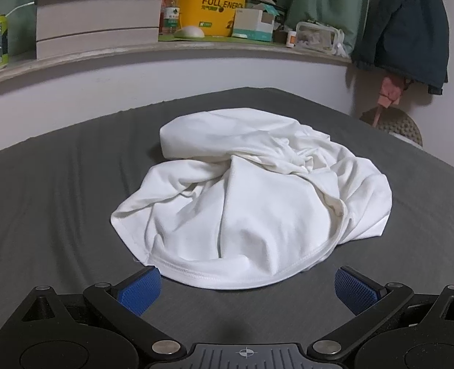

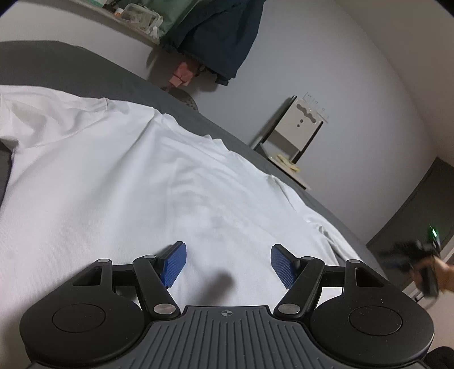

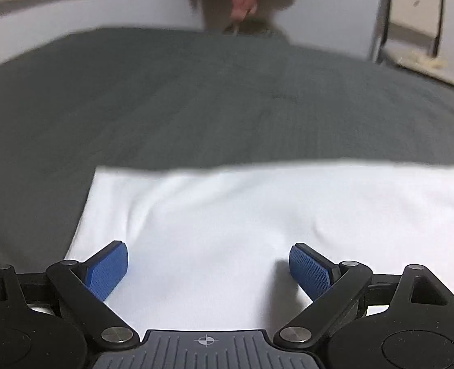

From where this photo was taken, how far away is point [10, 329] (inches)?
2.1 in
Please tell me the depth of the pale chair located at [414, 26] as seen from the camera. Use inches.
55.7 in
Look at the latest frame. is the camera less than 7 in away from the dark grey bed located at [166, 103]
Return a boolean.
false
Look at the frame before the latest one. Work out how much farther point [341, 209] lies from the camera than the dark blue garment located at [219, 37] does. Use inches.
42.7 in
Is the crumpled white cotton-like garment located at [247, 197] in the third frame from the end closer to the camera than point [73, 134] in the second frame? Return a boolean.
false
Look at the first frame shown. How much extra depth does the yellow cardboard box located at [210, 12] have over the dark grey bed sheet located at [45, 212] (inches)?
28.8 in
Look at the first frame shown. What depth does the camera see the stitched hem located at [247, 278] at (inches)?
10.6 in
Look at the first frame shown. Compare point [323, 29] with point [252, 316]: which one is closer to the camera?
point [252, 316]
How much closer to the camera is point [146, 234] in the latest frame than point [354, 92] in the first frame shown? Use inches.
58.2 in
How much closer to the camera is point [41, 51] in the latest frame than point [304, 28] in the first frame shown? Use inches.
32.8 in
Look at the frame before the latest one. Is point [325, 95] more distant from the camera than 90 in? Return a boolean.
false
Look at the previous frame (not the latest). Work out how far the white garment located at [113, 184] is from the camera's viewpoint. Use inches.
6.0 in
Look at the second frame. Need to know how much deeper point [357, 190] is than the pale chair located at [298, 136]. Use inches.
12.4 in
